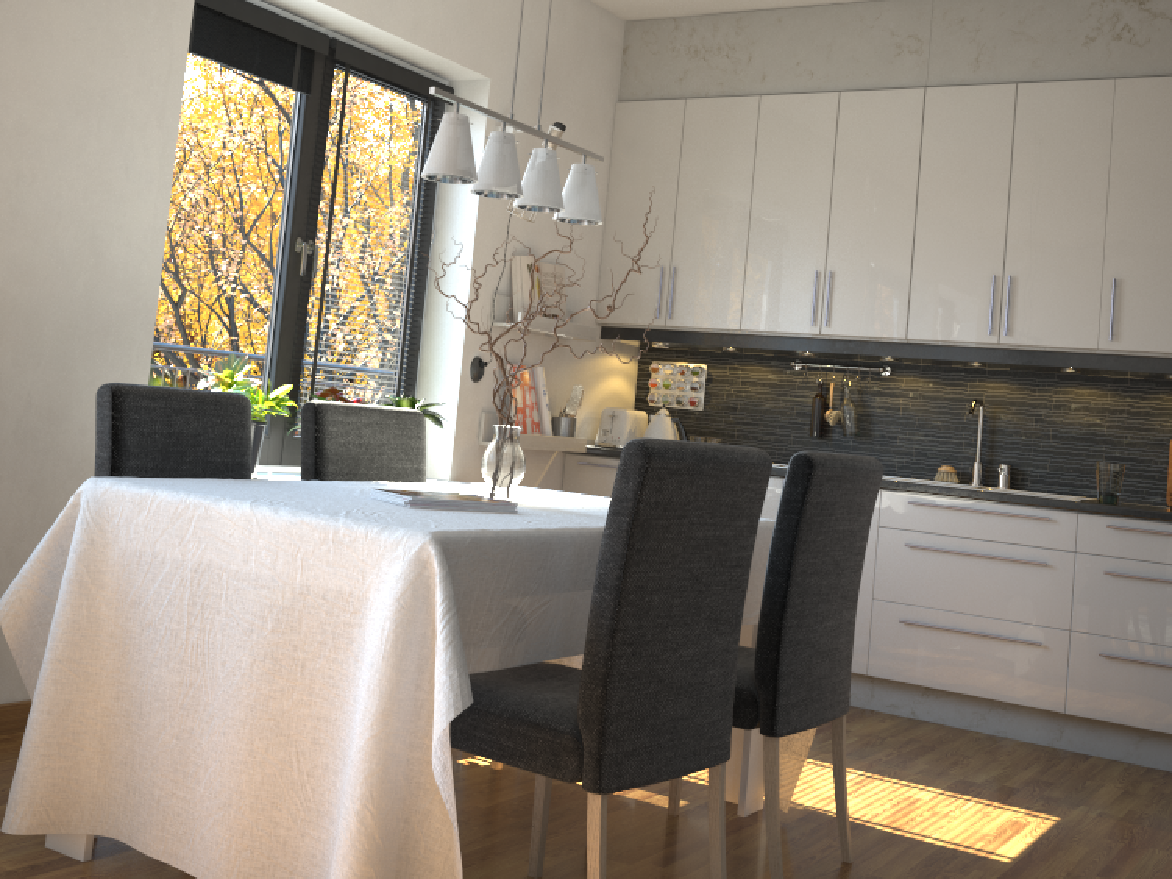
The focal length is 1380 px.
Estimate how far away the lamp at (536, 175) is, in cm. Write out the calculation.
Edge pixels: (554, 122), (553, 216)
True size ≈ 36.5 cm
Size in pixels = sqrt((554 - 553)^2 + (216 - 122)^2) = 94 px
Distance = focal length * true size / size in pixels = 1380 * 36.5 / 94 = 535.9 cm
